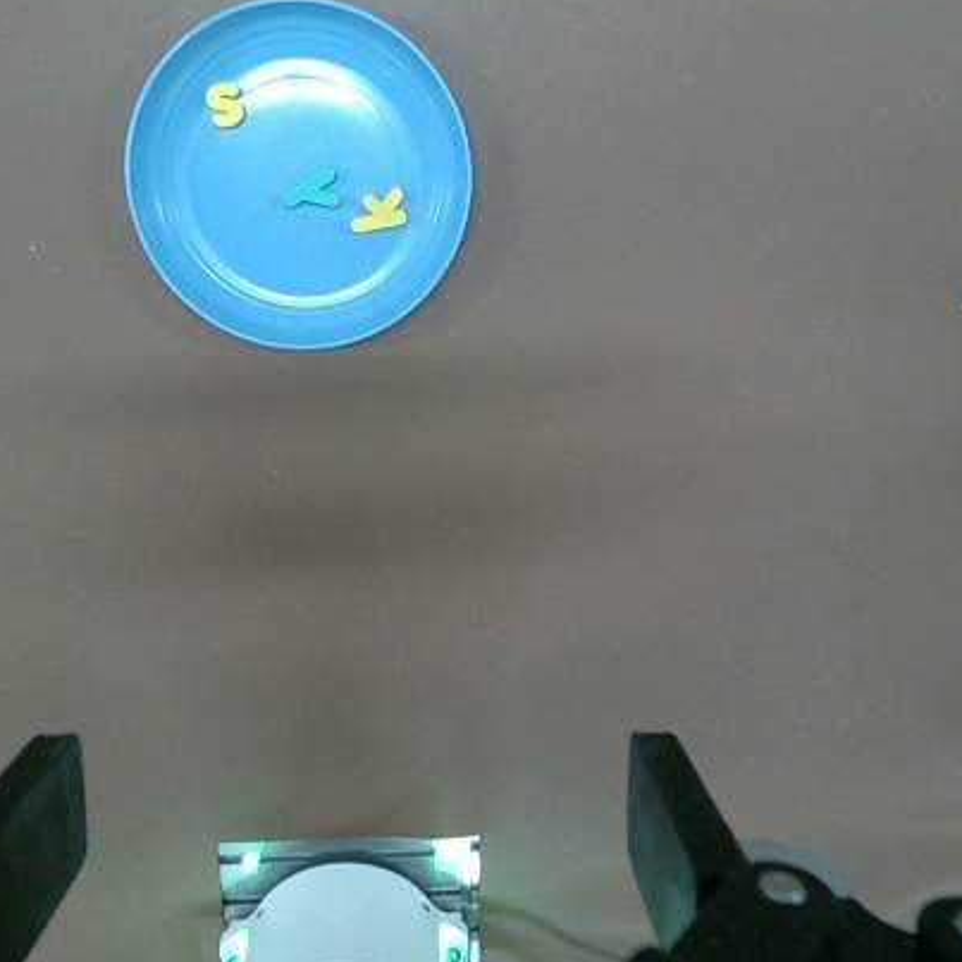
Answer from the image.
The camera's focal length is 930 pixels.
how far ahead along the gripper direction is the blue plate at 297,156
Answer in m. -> around 0.393 m
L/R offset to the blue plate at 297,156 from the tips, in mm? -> left 61 mm
